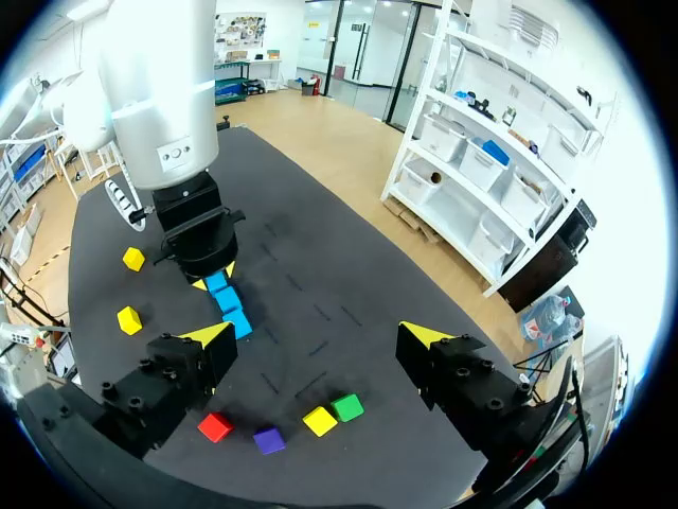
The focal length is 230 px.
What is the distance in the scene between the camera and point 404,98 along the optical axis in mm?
2536

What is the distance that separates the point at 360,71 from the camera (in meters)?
2.699

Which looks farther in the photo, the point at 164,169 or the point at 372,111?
the point at 372,111

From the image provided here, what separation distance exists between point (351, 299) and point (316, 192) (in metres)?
0.273

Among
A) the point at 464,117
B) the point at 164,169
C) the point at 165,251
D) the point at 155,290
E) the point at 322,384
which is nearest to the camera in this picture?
the point at 164,169

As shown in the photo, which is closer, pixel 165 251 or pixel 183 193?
pixel 183 193

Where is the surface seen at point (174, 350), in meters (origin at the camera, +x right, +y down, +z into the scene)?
(-0.056, 0.038, 0.063)

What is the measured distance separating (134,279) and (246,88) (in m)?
3.489

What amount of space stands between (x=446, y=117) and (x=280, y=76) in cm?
316.3

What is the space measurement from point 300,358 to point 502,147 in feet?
5.730

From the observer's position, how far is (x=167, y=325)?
27.4cm

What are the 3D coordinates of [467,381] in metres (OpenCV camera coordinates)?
(0.047, 0.044, 0.053)

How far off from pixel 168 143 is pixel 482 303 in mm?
1707

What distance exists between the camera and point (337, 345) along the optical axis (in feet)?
1.013

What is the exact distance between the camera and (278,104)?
2.793 metres

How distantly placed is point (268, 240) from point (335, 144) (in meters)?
2.094

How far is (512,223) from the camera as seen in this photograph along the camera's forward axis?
3.129ft

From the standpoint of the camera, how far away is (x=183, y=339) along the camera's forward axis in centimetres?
7.4

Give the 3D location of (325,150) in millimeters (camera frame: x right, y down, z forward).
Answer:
(6, -971, 2089)

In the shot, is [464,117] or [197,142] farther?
[464,117]

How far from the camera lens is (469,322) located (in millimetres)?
357

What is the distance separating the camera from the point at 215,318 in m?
0.301

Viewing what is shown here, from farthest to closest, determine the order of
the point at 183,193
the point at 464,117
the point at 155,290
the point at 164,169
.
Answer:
the point at 464,117 > the point at 155,290 > the point at 183,193 > the point at 164,169
